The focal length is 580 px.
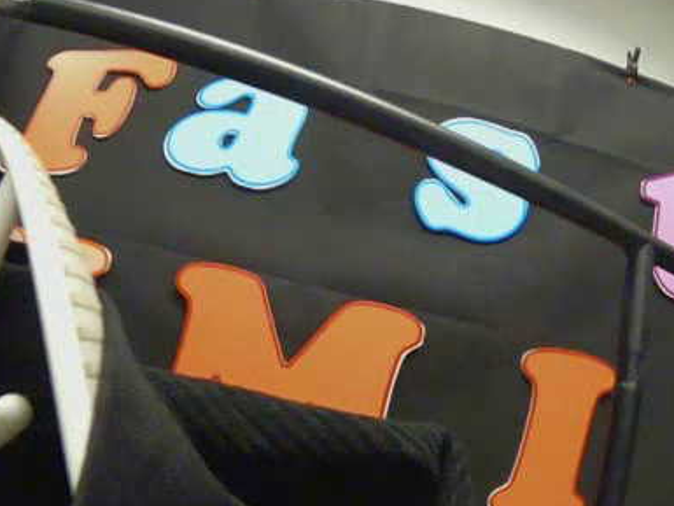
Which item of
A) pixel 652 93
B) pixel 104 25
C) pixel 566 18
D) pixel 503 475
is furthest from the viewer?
pixel 566 18

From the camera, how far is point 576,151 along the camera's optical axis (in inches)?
34.15

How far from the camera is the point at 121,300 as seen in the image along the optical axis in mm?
862

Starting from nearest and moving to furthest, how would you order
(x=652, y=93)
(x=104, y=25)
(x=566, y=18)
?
(x=104, y=25), (x=652, y=93), (x=566, y=18)

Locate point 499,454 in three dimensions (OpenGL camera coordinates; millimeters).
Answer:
(232, -329, -735)

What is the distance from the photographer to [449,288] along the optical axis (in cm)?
82.7

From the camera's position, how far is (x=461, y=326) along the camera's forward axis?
2.639ft

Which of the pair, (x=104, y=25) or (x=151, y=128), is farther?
(x=151, y=128)

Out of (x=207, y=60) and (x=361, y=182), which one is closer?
(x=207, y=60)

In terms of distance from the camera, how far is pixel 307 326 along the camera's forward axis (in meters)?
0.828

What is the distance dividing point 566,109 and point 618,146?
0.388ft

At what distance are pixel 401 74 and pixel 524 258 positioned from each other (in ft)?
1.360

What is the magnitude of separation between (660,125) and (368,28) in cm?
57.8

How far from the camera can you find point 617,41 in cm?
134.4

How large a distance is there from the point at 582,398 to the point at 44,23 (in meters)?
0.818

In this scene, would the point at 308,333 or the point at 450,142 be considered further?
the point at 308,333

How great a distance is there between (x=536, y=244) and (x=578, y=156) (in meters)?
0.194

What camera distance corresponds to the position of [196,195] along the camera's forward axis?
0.921 metres

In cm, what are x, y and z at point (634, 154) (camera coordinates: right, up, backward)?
(51.3, 20.9, -87.2)

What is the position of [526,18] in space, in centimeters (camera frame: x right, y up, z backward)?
(48.4, 73.6, -133.7)

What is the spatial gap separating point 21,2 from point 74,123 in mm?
841

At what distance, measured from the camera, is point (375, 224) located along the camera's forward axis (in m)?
0.875

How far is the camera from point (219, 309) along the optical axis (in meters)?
0.848
